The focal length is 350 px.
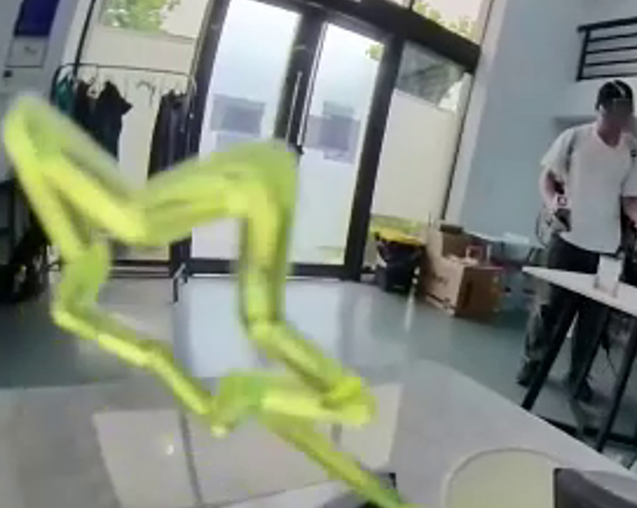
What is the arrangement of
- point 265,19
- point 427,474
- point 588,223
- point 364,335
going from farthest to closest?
point 265,19, point 364,335, point 588,223, point 427,474

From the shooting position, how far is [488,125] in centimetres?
328.5

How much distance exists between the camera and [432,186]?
3.587 meters

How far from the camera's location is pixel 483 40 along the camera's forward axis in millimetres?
3280

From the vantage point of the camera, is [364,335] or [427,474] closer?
[427,474]

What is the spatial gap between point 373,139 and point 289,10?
1.342 metres

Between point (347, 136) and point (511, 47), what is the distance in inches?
79.25

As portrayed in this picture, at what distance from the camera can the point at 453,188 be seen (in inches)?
140.50

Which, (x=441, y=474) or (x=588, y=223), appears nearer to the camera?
(x=441, y=474)

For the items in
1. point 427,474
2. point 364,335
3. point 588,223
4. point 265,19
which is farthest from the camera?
point 265,19

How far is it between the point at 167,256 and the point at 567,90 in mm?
4551

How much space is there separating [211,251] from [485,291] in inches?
94.39

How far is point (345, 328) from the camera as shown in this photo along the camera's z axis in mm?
2368

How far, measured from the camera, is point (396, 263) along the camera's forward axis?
330.4cm

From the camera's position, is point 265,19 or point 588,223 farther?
point 265,19

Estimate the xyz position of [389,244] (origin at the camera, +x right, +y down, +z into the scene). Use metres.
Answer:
(0.645, -0.093, 3.279)

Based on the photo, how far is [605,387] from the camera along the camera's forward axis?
5.220 ft

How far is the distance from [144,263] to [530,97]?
408.5 centimetres

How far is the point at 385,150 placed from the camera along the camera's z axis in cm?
339.7

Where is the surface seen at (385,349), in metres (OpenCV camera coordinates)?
(0.380, 0.580, 2.087)

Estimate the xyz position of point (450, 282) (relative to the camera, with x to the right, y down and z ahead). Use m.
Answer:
(1.125, 0.235, 2.927)

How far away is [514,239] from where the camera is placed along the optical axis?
3133mm

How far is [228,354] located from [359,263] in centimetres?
188.8
